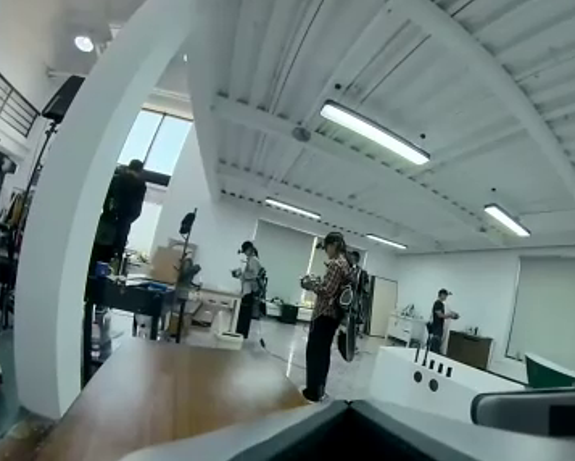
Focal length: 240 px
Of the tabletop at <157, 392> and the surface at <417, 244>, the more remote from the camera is the surface at <417, 244>.
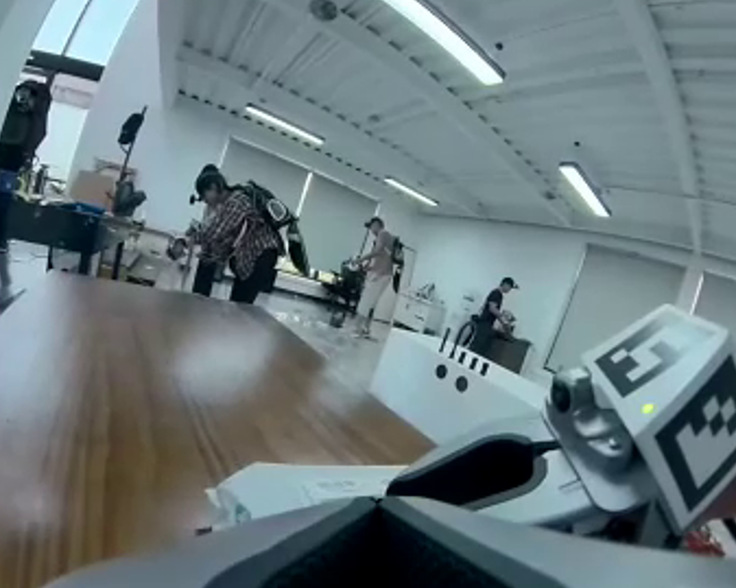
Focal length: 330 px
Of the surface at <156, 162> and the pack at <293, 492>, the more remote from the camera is the surface at <156, 162>.
